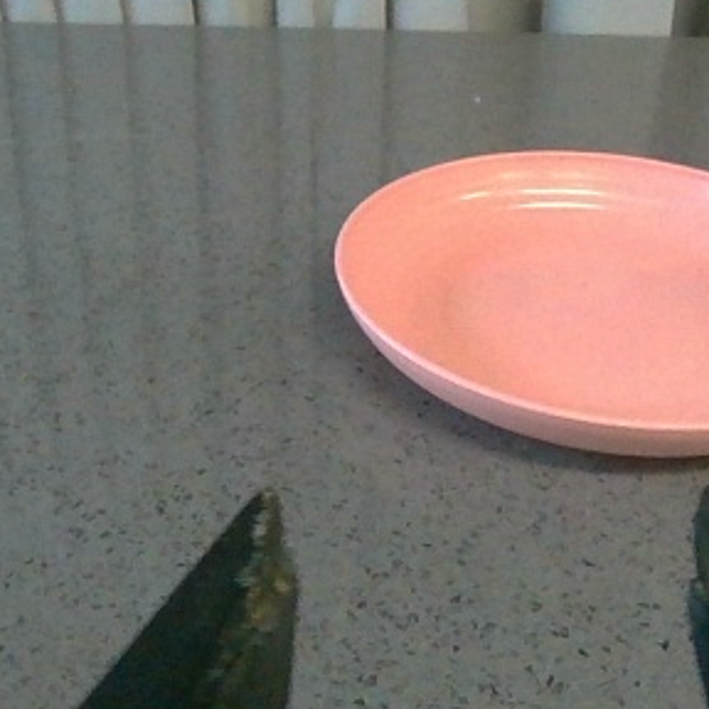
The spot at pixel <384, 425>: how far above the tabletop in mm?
0 mm.
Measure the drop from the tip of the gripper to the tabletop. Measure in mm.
114 mm.
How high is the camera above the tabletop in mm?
182 mm.
